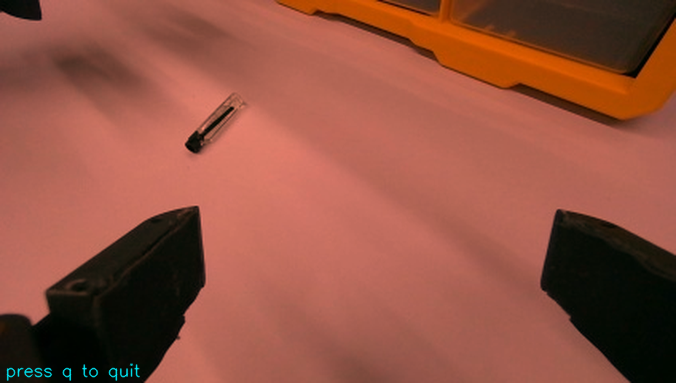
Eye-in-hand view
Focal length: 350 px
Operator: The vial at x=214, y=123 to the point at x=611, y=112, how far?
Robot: 9.2 inches
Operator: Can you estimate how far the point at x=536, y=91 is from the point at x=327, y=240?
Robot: 6.6 inches
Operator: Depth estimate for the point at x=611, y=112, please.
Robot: 7.5 inches
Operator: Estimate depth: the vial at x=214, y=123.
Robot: 8.9 inches
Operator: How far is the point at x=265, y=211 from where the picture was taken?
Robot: 7.2 inches
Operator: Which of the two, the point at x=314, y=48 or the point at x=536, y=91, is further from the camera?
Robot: the point at x=314, y=48
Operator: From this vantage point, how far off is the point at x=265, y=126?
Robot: 8.9 inches
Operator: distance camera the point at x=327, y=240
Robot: 6.6 inches
